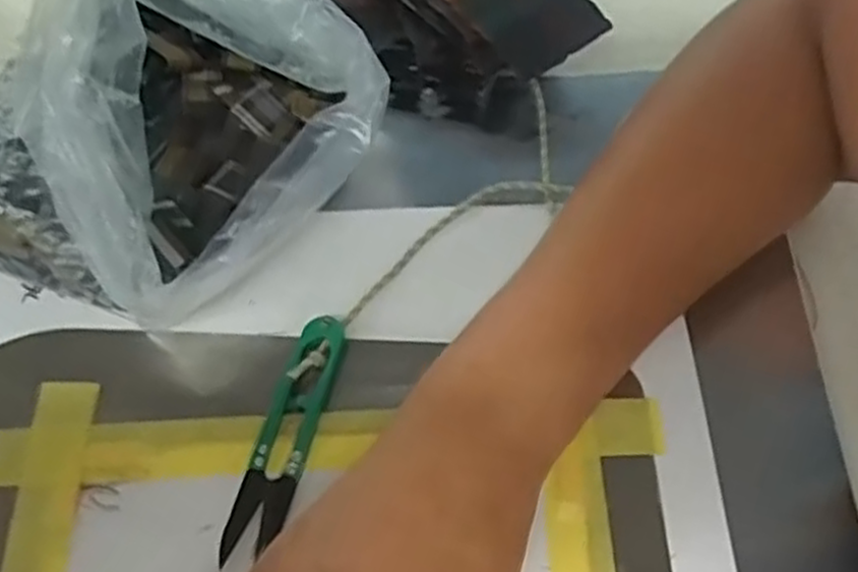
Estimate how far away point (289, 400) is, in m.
0.308
